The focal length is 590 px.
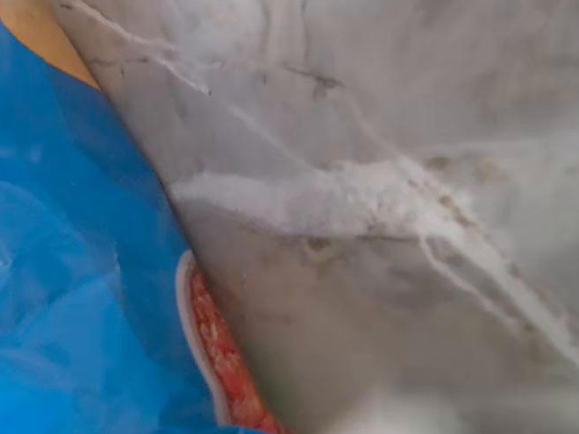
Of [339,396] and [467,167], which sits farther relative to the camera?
[339,396]

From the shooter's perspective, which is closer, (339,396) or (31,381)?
(31,381)

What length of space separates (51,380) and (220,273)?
0.053 m

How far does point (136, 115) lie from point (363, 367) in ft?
0.288

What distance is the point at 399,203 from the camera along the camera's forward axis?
103 millimetres

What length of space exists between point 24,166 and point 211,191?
43 mm

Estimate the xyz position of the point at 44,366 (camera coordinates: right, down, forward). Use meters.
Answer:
(-0.043, 0.025, 0.099)

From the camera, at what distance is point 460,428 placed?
4.03 inches

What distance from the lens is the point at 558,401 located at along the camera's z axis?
0.090 meters

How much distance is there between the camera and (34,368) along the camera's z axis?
0.099 m

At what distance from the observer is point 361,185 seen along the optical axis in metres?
0.108

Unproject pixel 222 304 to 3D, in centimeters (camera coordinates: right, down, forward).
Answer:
(-1.7, 2.0, 14.5)

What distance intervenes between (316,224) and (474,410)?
42 millimetres

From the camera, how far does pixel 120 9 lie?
0.153 metres

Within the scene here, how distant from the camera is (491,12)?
86mm

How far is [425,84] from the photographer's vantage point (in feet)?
0.312

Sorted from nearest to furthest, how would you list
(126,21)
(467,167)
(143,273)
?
1. (467,167)
2. (143,273)
3. (126,21)

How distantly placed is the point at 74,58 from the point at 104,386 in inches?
3.50

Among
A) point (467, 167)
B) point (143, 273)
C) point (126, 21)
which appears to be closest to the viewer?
point (467, 167)

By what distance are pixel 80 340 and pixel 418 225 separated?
0.203 feet

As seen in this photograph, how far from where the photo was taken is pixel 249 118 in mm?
126

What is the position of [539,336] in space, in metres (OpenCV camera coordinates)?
(0.036, 0.016, 0.090)
